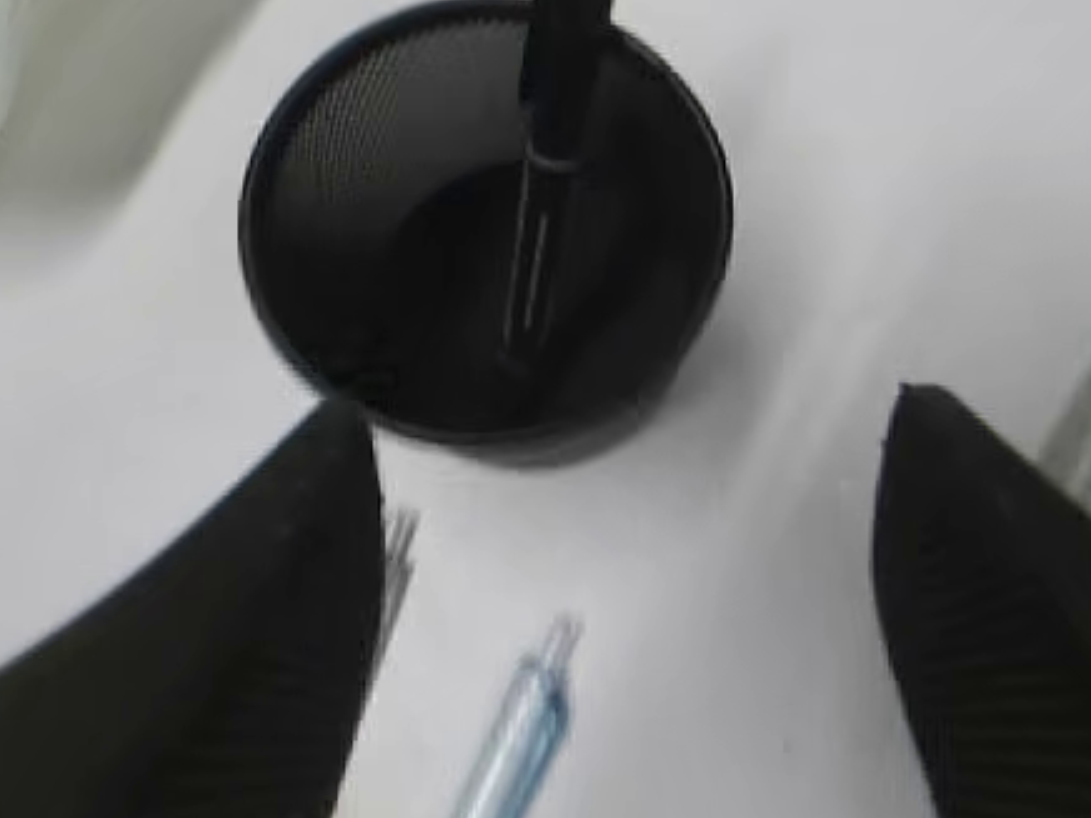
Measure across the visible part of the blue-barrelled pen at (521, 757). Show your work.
Actual span ~ 1.6 cm
Edge pixels: (483, 740), (550, 770)
Apparent span = sqrt((550 - 483)**2 + (770 - 740)**2) = 73 px
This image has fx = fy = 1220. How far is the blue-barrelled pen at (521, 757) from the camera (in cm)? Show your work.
Distance = focal length * actual span / apparent span = 1220 * 1.6 / 73 = 26.7 cm
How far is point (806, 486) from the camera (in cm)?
29.1
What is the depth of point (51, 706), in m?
0.070
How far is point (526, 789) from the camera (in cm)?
27.8
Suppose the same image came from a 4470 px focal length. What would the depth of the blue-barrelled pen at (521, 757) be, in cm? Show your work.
Distance = focal length * actual span / apparent span = 4470 * 1.6 / 73 = 98.0 cm
